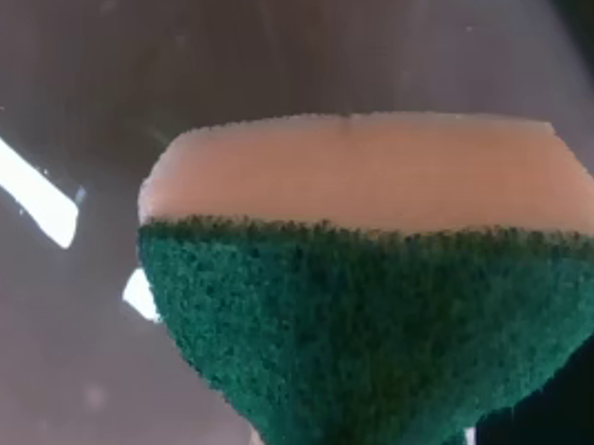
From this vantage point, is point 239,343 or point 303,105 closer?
point 239,343

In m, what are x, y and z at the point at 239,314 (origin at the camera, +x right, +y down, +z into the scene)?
(-0.006, 0.010, 0.076)

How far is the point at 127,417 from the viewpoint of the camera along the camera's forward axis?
210mm

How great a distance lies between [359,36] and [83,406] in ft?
0.428

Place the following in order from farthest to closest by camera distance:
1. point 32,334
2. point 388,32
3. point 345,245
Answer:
point 32,334 → point 388,32 → point 345,245

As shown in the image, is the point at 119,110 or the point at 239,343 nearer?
the point at 239,343

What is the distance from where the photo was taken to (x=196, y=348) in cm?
8.0

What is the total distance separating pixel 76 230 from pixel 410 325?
0.404 ft

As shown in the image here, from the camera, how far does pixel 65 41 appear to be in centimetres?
15.5

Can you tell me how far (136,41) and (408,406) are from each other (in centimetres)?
10.6

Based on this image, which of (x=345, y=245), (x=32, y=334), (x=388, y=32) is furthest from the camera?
(x=32, y=334)

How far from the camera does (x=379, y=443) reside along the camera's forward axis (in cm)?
7.7

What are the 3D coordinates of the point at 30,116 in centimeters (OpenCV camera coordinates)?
(-5.9, -2.3, 16.4)

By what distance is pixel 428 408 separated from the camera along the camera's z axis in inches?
3.05

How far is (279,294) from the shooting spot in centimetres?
7.4

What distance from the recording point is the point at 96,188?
0.564ft

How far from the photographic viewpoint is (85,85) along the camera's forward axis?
0.524 ft

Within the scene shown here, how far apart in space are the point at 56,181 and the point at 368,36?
79 millimetres

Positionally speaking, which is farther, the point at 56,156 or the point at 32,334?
the point at 32,334

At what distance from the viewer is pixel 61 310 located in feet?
0.626

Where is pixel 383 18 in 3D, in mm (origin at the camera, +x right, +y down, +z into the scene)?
(18, -42, 150)

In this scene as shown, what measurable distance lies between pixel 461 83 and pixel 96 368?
0.404 feet
